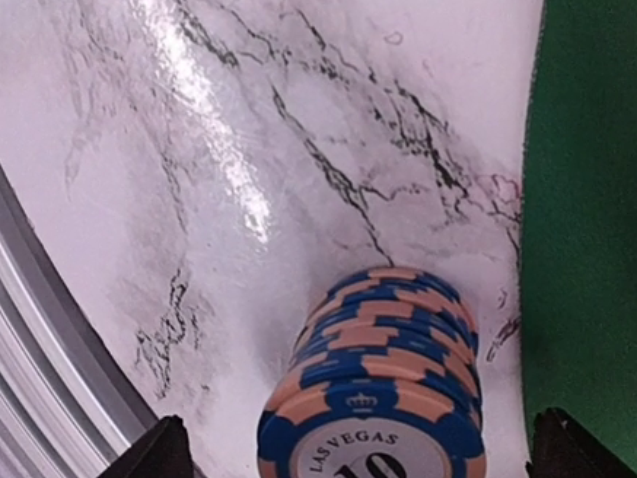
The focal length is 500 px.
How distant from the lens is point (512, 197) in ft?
0.342

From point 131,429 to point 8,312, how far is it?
0.179 ft

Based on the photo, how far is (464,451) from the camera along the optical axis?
75mm

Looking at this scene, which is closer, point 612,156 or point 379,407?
point 379,407

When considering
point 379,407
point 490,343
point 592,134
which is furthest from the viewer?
point 490,343

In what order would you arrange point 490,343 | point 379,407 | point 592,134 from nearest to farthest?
point 379,407 < point 592,134 < point 490,343

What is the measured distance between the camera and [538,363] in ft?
0.372

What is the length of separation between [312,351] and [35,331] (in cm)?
10.5

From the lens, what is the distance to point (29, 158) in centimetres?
12.1

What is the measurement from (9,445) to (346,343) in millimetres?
164

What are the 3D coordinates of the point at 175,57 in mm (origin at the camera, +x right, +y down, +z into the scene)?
(-33, -41, 107)

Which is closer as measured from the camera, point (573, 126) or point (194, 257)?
point (573, 126)

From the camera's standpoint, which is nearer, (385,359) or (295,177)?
(385,359)

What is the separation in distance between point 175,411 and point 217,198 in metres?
0.066

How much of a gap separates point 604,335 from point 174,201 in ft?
0.361

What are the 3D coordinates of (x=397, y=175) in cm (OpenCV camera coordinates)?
(1.7, -1.4, 10.7)

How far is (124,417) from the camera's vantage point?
0.476 ft

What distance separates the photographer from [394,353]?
0.261 ft

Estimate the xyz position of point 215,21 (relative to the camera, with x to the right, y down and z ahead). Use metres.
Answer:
(-0.024, -0.048, 0.103)

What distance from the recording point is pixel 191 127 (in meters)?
0.111

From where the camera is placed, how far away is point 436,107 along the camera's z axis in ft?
0.332

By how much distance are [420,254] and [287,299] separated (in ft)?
0.109

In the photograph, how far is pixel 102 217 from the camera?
12.2cm
